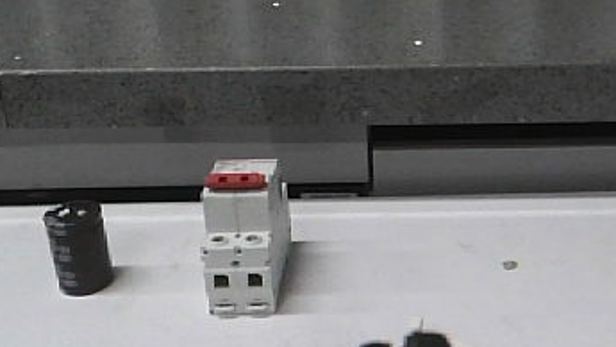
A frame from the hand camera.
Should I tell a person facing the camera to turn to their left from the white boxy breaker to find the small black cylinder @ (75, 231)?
no

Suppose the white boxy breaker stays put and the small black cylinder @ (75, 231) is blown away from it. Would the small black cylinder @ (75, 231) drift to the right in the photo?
no

